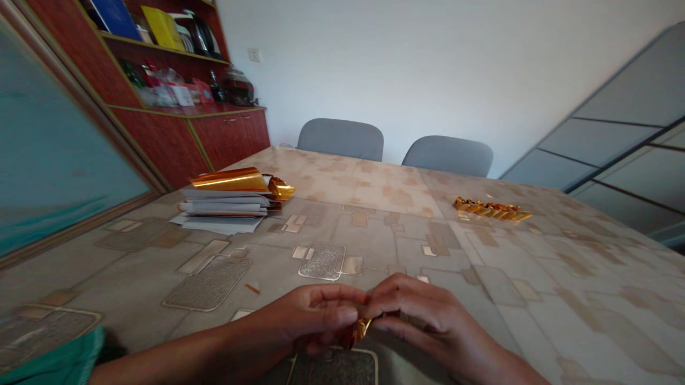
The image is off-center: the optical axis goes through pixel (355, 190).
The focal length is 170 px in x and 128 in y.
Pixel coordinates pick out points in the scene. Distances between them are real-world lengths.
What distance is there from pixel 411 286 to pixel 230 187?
374mm

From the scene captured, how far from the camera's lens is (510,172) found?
1562 millimetres

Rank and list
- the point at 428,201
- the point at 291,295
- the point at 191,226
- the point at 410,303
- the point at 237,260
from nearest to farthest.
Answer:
the point at 410,303 < the point at 291,295 < the point at 237,260 < the point at 191,226 < the point at 428,201

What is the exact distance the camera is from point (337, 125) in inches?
28.97

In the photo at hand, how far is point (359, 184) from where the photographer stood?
53.3 cm

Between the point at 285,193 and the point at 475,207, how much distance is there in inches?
20.18

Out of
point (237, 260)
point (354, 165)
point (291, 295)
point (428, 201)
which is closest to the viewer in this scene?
point (291, 295)

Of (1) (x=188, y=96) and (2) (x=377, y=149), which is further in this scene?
(1) (x=188, y=96)

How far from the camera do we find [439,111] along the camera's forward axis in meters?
1.434

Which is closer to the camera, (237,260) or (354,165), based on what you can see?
(237,260)

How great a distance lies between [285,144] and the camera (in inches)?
66.13

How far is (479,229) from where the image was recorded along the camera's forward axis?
425 millimetres

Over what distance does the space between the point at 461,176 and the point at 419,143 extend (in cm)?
27.1

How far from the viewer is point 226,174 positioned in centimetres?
33.7

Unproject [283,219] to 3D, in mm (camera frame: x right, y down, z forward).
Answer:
(-152, 81, 356)

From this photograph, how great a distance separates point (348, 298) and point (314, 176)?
1.397ft

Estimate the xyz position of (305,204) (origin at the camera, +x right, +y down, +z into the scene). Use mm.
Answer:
(-121, 47, 410)

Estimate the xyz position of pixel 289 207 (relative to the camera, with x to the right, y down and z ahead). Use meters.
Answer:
(-0.154, 0.052, 0.393)

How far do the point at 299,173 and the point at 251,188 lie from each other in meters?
0.212

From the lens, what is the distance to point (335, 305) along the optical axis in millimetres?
206

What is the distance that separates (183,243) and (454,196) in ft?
2.187

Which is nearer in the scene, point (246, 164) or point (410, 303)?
point (410, 303)

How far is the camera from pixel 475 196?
577mm
